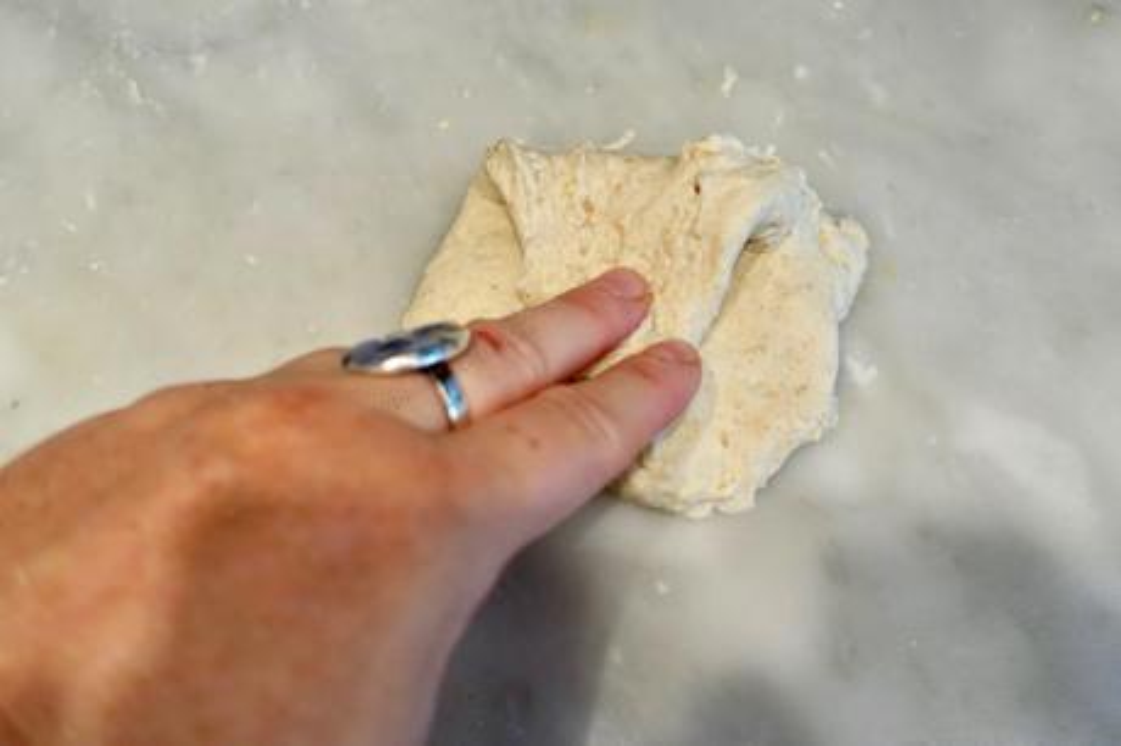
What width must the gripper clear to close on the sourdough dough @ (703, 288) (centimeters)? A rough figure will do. ~9 centimeters
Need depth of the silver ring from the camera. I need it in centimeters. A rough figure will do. ~37 centimeters
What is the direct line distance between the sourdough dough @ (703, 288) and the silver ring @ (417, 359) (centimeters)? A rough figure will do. ~8 centimeters
